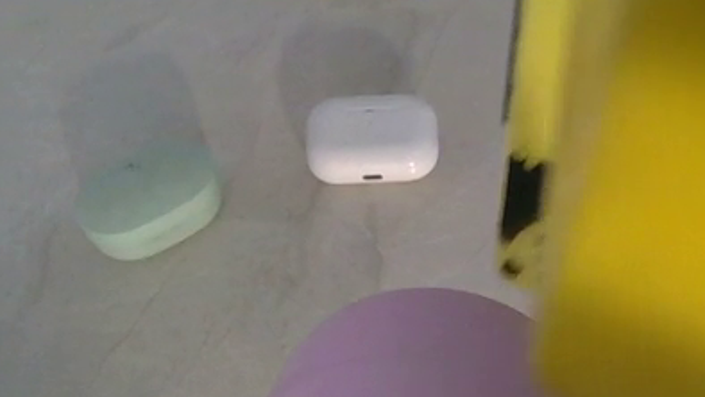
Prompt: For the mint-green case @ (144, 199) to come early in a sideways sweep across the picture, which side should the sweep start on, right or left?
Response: left

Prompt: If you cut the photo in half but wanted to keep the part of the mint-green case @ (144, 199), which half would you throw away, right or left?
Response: right

